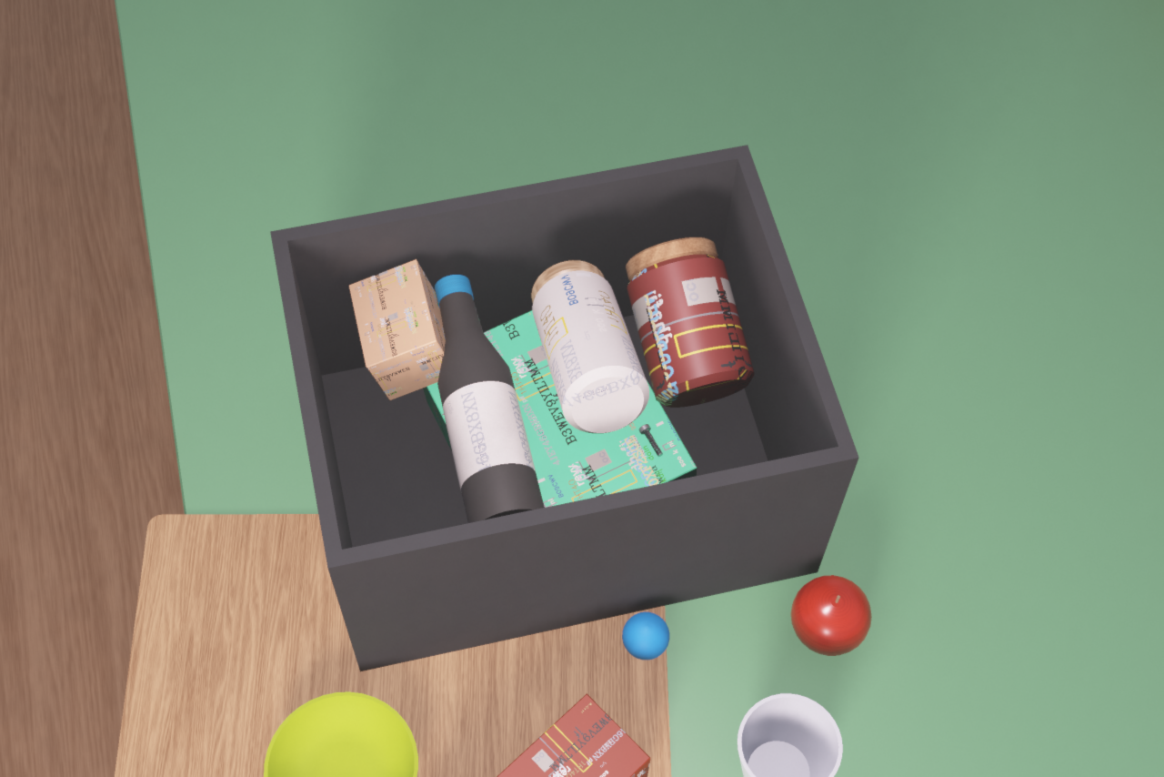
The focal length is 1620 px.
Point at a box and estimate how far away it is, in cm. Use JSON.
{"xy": [399, 328], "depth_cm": 131.0}
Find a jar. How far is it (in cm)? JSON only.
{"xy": [687, 323], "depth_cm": 129.4}
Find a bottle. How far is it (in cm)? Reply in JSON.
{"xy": [482, 413], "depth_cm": 125.7}
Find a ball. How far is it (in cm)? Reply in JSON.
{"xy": [646, 636], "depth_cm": 132.8}
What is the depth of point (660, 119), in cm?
164.3
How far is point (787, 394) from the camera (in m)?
1.335
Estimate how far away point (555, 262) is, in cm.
141.4
